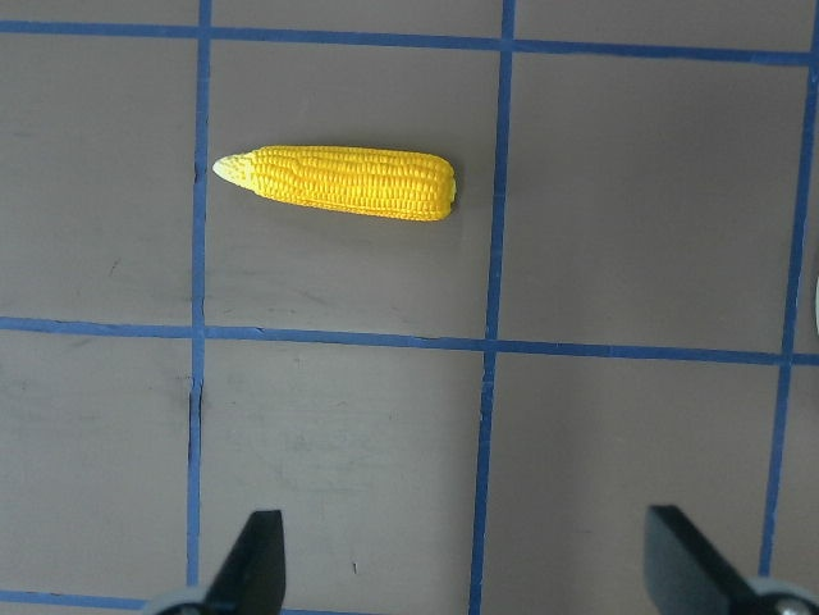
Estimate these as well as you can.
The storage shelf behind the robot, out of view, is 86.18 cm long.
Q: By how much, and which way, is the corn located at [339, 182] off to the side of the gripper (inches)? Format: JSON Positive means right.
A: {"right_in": -2.6}
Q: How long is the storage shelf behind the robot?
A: 86.18 cm
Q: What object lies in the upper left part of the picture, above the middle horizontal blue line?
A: An ear of corn
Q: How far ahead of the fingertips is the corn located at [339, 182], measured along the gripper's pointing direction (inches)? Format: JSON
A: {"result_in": 11.2}
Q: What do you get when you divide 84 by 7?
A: Dividing 84 by 7 gives 12.
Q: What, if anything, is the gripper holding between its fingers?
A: The gripper isn't holding anything.
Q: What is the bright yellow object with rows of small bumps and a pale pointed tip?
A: A corn cob
